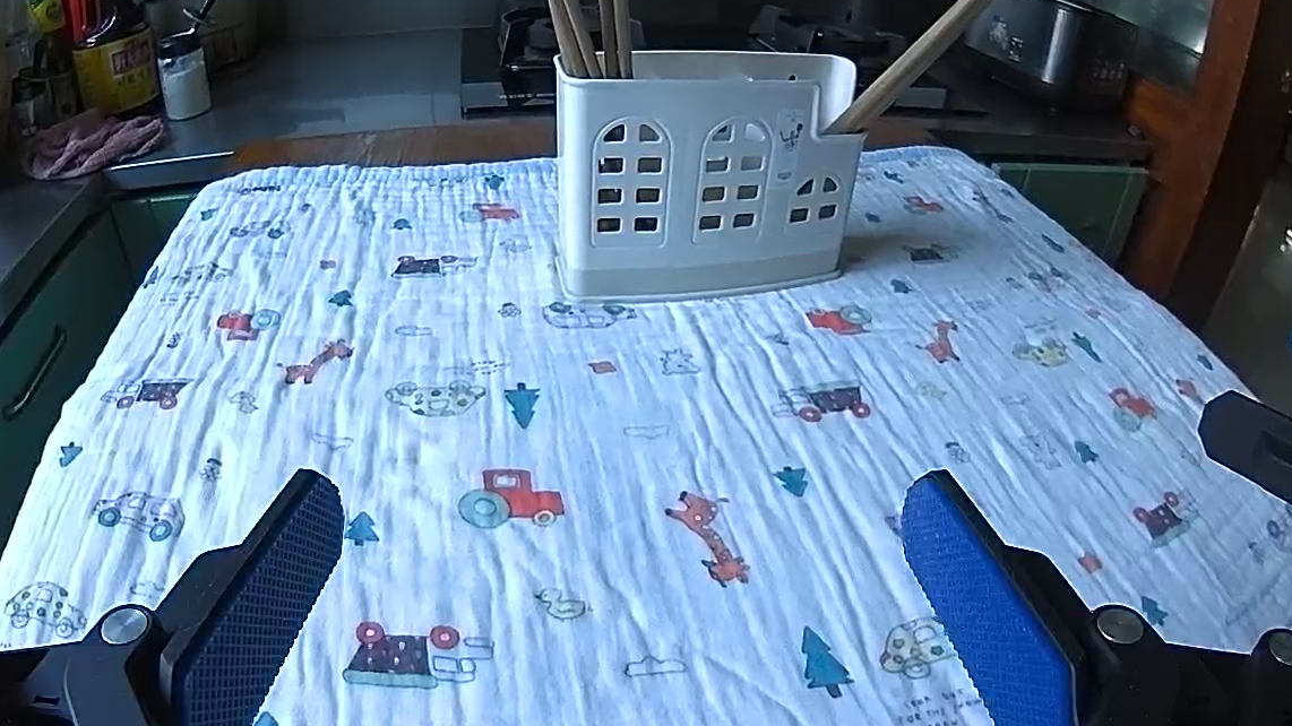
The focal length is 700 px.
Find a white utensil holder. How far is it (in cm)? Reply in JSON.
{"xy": [700, 174], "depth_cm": 40.3}
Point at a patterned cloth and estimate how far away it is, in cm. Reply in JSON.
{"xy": [625, 720], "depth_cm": 21.4}
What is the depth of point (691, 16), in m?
1.21
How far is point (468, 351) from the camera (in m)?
0.39
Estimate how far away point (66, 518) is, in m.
0.25
